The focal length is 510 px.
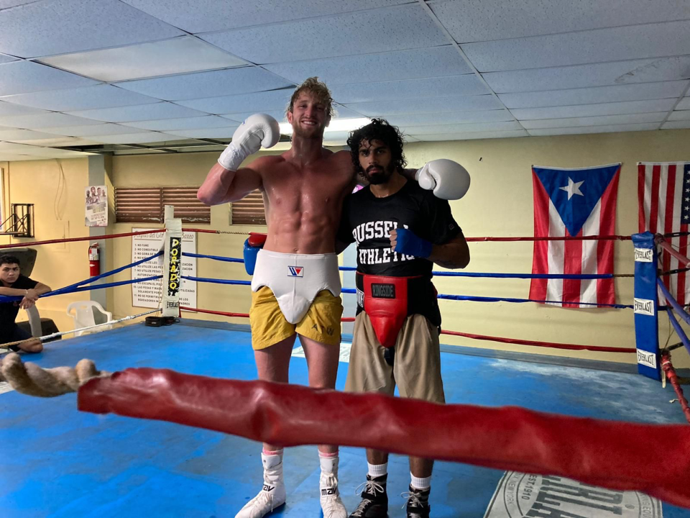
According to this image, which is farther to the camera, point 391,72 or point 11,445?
point 391,72

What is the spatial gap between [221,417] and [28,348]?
347cm

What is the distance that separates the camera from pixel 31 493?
5.74ft

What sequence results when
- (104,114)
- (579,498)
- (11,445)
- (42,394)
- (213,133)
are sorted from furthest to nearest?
1. (213,133)
2. (104,114)
3. (11,445)
4. (579,498)
5. (42,394)

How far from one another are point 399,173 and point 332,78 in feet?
4.76

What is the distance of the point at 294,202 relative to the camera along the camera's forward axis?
1674 mm

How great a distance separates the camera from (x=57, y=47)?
2.45 m

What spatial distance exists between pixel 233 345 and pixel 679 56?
3.17m

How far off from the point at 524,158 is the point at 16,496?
432 centimetres

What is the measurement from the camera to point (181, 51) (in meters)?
2.50

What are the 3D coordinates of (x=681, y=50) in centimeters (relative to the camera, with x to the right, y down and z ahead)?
(153, -95, 230)

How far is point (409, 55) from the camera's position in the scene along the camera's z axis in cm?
246

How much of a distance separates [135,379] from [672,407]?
107 inches

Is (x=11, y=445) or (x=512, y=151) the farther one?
(x=512, y=151)

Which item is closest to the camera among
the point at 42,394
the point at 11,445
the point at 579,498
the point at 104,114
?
the point at 42,394

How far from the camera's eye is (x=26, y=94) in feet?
11.2

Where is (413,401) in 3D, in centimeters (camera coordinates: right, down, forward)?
(8, 16, 57)

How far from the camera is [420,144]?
16.2 ft

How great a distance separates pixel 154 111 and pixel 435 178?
3049 mm

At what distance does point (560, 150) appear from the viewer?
444 centimetres

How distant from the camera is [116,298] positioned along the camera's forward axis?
6.75 m

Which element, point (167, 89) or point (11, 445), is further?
point (167, 89)

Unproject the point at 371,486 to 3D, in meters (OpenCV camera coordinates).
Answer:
(0.09, 0.72, 1.60)
